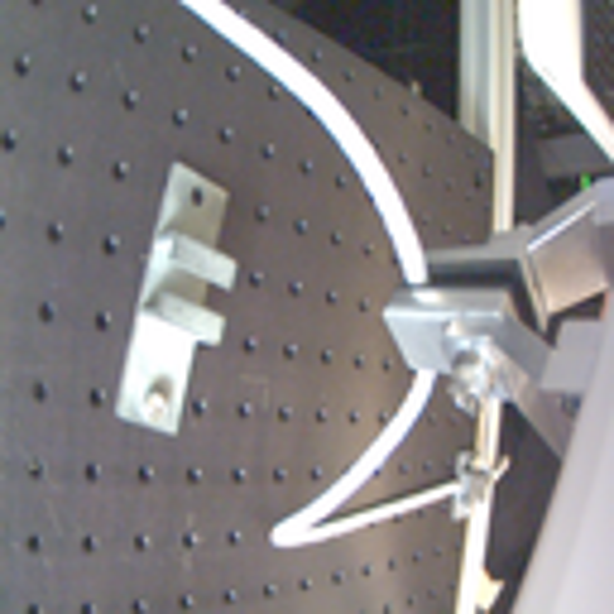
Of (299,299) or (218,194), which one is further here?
(299,299)

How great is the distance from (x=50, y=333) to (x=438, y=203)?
255 millimetres

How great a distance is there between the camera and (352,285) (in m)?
0.291

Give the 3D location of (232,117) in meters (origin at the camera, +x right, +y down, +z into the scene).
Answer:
(-0.035, -0.070, 0.242)

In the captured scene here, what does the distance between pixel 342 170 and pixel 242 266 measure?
7.9 centimetres

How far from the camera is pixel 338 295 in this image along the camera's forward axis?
0.934 feet

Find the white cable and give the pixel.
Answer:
(362, 170)

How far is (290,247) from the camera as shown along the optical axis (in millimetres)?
264

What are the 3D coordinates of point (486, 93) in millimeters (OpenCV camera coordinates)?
(152, -132, 384)

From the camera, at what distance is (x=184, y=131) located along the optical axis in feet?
0.743

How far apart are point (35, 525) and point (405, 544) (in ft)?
0.774

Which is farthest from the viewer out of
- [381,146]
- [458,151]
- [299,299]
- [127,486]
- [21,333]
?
[458,151]

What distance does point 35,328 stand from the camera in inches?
7.38

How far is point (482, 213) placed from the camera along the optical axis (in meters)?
0.371

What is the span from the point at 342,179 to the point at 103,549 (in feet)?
0.639

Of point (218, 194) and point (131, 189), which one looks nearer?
point (131, 189)

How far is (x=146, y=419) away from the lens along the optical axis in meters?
0.215

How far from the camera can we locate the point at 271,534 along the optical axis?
0.259 m
